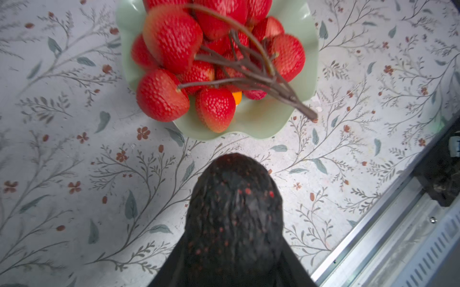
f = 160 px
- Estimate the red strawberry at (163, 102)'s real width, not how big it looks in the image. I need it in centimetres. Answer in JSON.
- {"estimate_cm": 3}
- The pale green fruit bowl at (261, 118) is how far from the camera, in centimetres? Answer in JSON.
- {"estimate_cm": 19}
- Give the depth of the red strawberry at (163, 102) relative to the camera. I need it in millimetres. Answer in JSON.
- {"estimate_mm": 117}
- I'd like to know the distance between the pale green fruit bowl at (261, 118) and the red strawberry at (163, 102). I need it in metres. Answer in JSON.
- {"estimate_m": 0.11}
